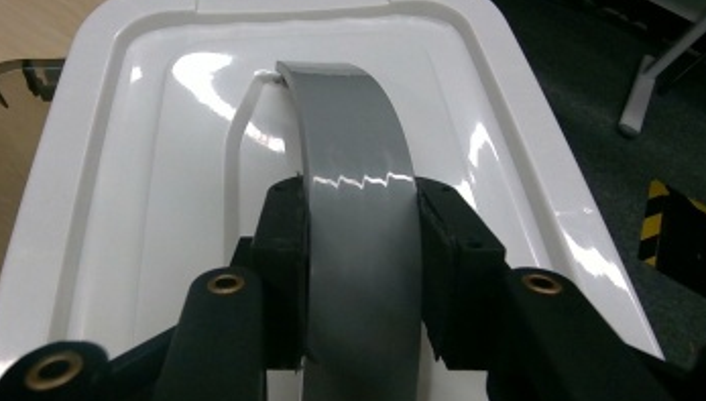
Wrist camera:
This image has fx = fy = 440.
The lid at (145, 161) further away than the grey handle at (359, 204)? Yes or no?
yes
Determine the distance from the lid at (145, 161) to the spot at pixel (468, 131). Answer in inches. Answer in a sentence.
As the crow flies, the lid at (145, 161) to the spot at pixel (468, 131) is 5.4 inches.
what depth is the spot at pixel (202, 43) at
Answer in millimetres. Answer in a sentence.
The depth of the spot at pixel (202, 43) is 207 millimetres.
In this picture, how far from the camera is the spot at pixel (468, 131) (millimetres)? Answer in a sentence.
From the lens, the spot at pixel (468, 131) is about 197 millimetres away.
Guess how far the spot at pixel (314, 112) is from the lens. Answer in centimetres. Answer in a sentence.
The spot at pixel (314, 112) is at a depth of 12.0 centimetres.
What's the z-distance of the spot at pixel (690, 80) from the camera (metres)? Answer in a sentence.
Seen from the camera, the spot at pixel (690, 80) lies at a depth of 1.821 metres.
